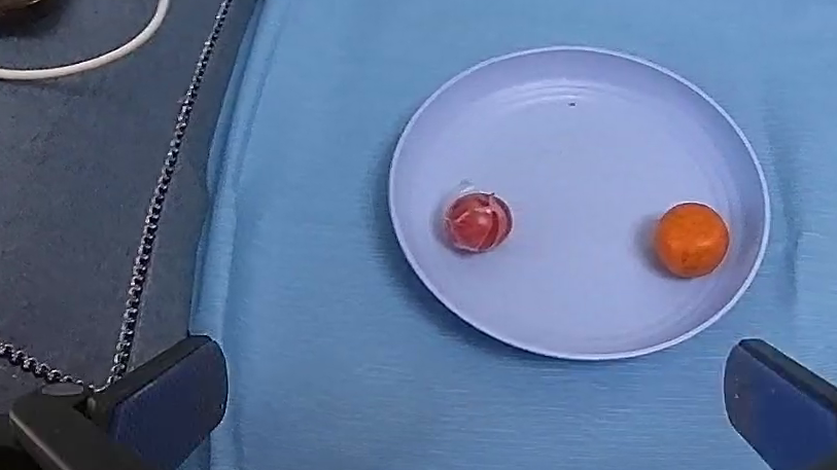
A gripper closing on the orange fruit at (689, 241) needs an opening of about 38 mm.
In this photo, of the blue cloth at (380, 426) and the plate, the more distant one is the plate.
Edge to edge, the plate spans 196 mm.
